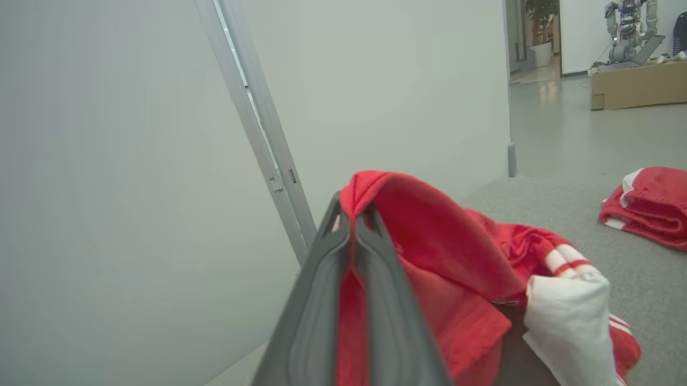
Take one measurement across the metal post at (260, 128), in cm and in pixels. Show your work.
Real size: about 7.4 cm
Endpoints: (246, 133), (280, 122)
Size in pixels = sqrt((280 - 246)^2 + (133 - 122)^2) = 36 px
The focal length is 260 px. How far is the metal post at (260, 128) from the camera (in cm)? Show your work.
Distance from the camera = focal length * real size / size in pixels = 260 * 7.4 / 36 = 53.4 cm
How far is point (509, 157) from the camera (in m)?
1.131
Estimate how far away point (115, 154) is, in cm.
42.9
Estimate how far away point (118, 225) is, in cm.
44.3
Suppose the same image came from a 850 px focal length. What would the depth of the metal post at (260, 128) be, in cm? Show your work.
Distance from the camera = focal length * real size / size in pixels = 850 * 7.4 / 36 = 174.7 cm
